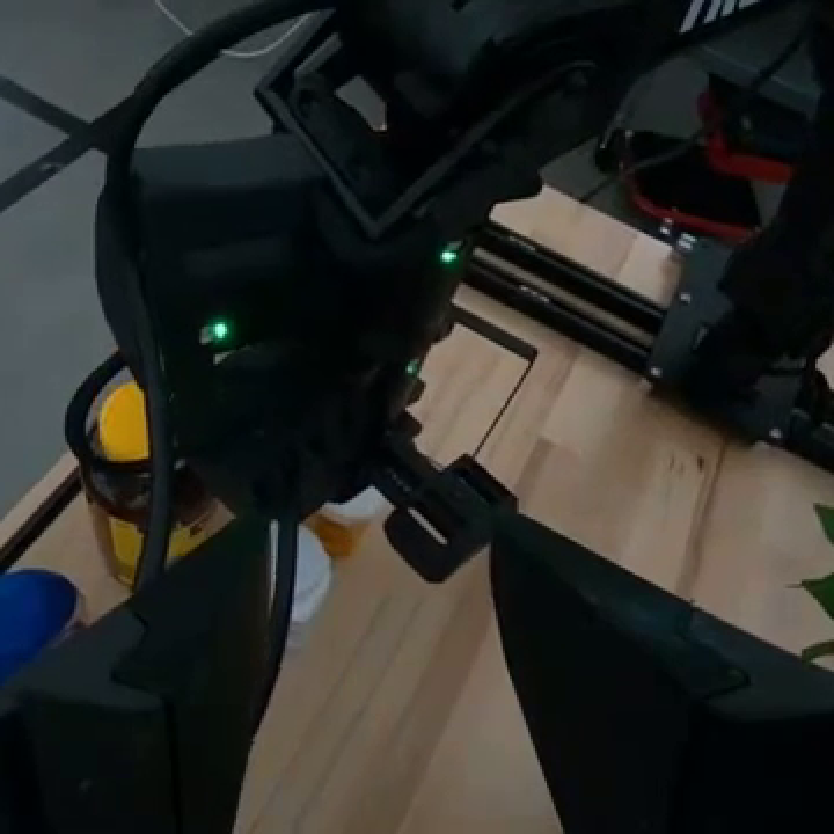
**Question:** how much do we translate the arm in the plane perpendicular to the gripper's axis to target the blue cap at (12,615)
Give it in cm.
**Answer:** left 15.1; down 13.9

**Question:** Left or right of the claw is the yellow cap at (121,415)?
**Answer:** left

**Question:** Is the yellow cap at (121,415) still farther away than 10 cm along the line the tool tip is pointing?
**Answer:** Yes

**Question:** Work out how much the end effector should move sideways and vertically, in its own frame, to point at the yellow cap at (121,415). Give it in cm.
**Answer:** left 10.6; down 6.1

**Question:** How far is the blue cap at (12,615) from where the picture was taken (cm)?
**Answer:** 33.5

